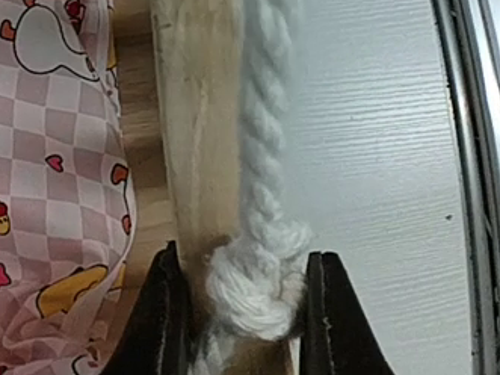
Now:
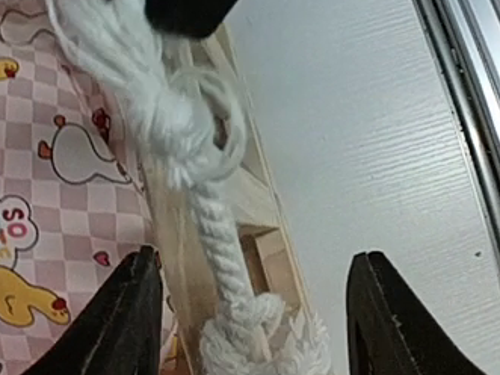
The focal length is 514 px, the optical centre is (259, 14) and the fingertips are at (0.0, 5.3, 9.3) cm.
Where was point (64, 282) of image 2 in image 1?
[8, 184]
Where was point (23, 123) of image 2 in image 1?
out of view
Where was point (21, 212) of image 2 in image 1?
out of view
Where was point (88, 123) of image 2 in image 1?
[60, 9]
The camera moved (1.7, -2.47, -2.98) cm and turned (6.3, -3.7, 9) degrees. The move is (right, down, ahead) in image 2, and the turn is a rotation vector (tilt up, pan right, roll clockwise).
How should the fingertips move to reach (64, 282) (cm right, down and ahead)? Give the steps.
In image 1: (8, 184)
Lens distortion: too large to triangulate
Estimated depth ~ 21.5 cm
Right of the camera ~ -9.5 cm
Down from the camera ~ 13.0 cm
Offset = (right, down, depth) - fingertips = (-9.5, 13.0, 21.5) - (0.0, 5.3, 9.3) = (-9.5, 7.7, 12.2) cm
Between the fingers? no
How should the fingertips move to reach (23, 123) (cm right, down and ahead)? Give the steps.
In image 1: out of view, so can't triangulate
Estimated depth ~ 26.0 cm
Right of the camera ~ -13.1 cm
Down from the camera ~ 6.0 cm
Offset = (right, down, depth) - fingertips = (-13.1, 6.0, 26.0) - (0.0, 5.3, 9.3) = (-13.1, 0.7, 16.7) cm
Between the fingers? no
